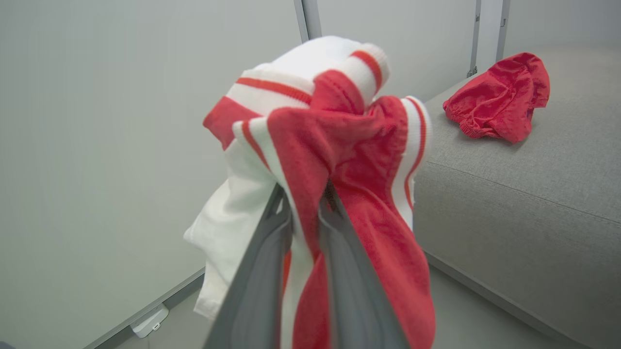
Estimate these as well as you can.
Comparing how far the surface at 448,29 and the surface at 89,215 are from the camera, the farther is the surface at 448,29.
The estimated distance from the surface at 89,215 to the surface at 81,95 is 0.26 metres.
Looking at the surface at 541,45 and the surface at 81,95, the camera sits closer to the surface at 81,95.
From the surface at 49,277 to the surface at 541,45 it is 1.99 metres.
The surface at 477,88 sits 0.45 metres from the camera.
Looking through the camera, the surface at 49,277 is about 0.48 metres away.
